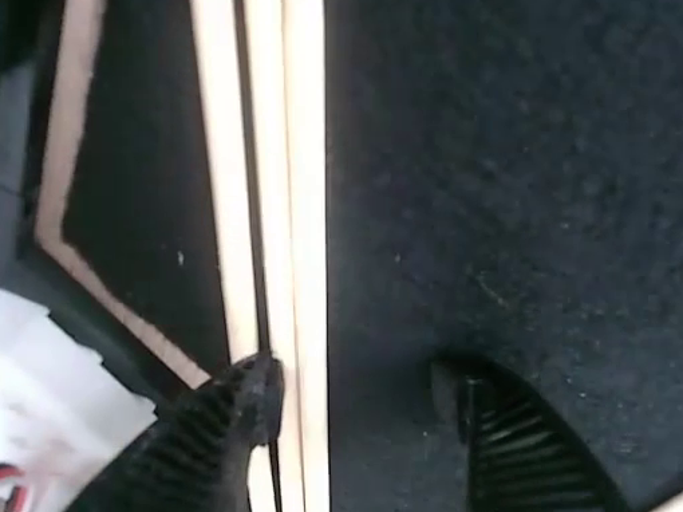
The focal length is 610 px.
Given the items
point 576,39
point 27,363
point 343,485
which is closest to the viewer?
point 576,39

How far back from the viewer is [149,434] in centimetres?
9.6

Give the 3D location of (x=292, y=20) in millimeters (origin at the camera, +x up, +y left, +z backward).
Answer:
(33, 7, -86)

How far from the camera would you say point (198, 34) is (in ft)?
0.292

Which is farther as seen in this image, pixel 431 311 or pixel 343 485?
pixel 343 485

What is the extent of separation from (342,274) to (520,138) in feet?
0.123

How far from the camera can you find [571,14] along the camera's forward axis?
80mm

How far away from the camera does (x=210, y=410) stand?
10.3 cm

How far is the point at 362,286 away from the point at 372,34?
0.043 meters

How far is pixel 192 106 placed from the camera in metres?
0.095

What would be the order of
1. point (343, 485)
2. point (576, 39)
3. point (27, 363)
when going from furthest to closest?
point (343, 485) → point (27, 363) → point (576, 39)

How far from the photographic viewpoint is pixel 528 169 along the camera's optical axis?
92 millimetres

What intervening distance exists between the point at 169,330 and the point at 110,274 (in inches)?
0.63

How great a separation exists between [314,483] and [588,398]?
64 millimetres

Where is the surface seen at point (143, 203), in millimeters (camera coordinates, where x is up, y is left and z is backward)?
(9, 34, -106)

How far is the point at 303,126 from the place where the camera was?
3.69 inches

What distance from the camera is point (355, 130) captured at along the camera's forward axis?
0.305 ft

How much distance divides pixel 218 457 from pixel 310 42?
0.210 ft

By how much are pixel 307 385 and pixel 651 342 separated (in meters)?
0.064

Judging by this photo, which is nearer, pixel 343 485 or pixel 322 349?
pixel 322 349

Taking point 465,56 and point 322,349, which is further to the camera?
point 322,349

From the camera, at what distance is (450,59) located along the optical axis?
85 mm

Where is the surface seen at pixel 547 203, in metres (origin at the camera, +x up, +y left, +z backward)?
(0.008, -0.032, -0.095)
